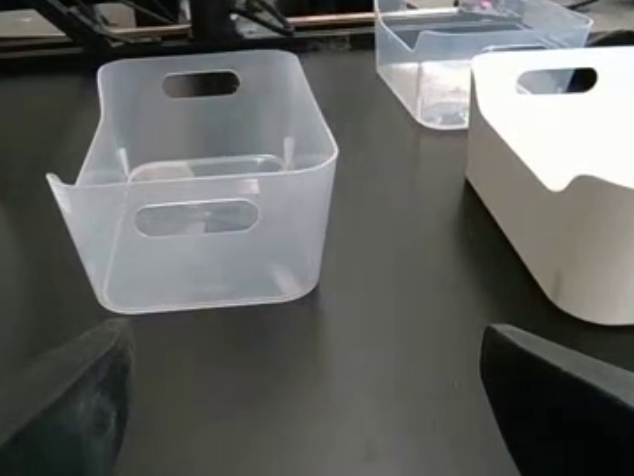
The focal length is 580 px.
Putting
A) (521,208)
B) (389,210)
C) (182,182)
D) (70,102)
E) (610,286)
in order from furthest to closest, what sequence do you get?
(70,102), (389,210), (521,208), (610,286), (182,182)

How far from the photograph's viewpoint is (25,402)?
67mm

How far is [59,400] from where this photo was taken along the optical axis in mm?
69

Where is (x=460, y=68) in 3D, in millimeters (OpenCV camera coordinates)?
(113, -136, 479)

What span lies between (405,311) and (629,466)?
240 millimetres

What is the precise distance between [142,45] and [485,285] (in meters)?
0.54

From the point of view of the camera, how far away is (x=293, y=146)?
0.42 meters

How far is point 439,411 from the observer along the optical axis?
25.9 centimetres

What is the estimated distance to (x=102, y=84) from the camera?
1.275 ft

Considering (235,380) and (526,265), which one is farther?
(526,265)

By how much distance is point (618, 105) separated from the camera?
0.43 metres

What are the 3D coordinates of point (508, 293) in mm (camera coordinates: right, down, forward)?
(104, 31, 329)

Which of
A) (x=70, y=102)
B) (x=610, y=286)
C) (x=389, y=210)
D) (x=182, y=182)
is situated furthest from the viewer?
(x=70, y=102)

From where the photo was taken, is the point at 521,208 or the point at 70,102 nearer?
the point at 521,208

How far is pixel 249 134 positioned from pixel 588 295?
0.868 ft

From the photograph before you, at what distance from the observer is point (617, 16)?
11.423ft

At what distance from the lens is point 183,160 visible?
0.45m

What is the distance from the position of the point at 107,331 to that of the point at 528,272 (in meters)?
0.29

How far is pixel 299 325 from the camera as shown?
0.30 meters

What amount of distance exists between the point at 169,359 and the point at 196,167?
207 mm

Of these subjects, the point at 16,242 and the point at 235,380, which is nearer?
the point at 235,380

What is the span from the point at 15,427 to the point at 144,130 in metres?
0.40

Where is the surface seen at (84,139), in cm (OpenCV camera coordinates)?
(-21.0, -8.9, 50.1)
